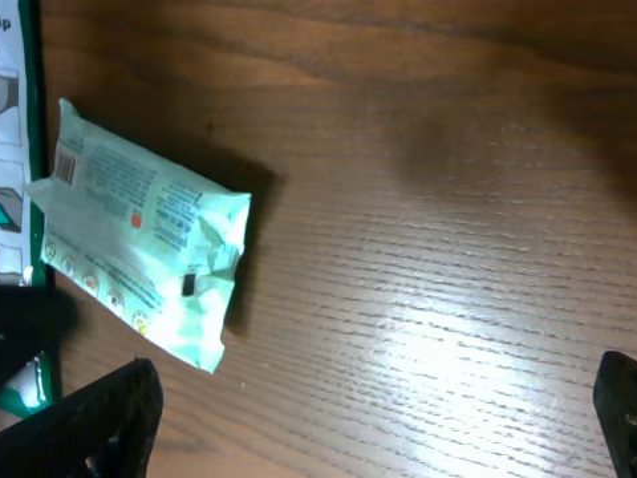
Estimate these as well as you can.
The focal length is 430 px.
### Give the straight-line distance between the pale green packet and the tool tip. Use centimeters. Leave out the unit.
13.4

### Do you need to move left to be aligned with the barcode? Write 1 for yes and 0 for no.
1

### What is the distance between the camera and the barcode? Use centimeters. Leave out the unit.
20.5

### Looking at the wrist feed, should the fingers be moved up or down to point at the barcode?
up

